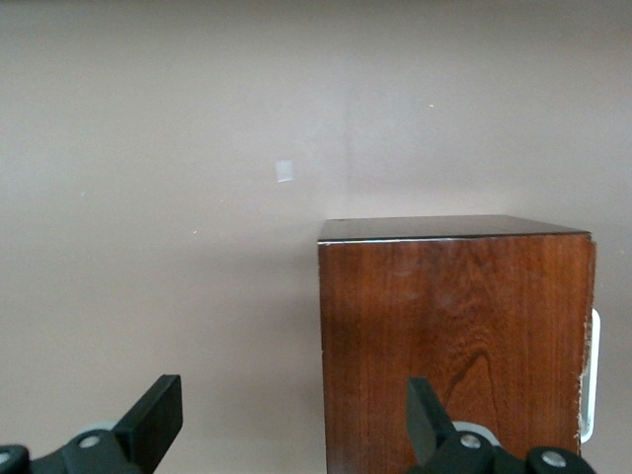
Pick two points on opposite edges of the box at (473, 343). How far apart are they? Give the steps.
True span ≈ 25.8 cm
Endpoints: (322, 347), (588, 341)
Span in the image = √((588 − 322)² + (347 − 341)²) = 266 px
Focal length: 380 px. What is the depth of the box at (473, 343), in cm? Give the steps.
Depth = focal length × true span / span in the image = 380 × 25.8 / 266 = 36.9 cm
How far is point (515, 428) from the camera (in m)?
0.38
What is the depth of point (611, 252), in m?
0.56
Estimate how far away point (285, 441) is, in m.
0.63
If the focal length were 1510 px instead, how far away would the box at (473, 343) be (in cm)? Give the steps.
Depth = focal length × true span / span in the image = 1510 × 25.8 / 266 = 146.5 cm
